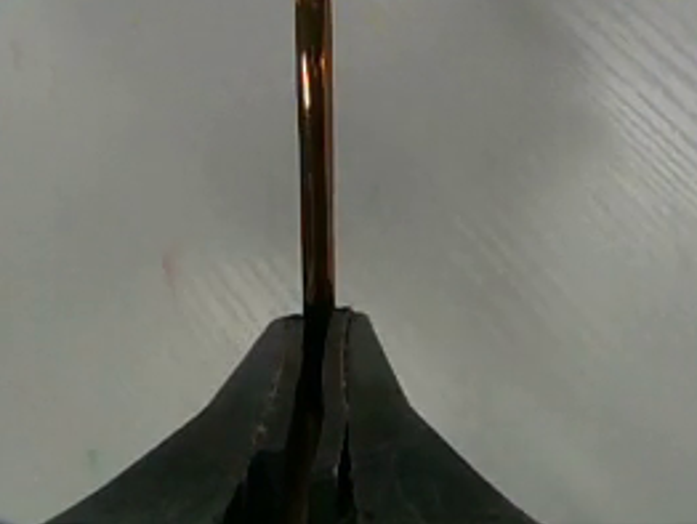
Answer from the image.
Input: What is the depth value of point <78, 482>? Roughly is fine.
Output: 291 mm
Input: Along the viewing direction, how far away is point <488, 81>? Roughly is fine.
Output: 263 mm
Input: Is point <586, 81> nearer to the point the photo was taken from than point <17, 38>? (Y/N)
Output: Y
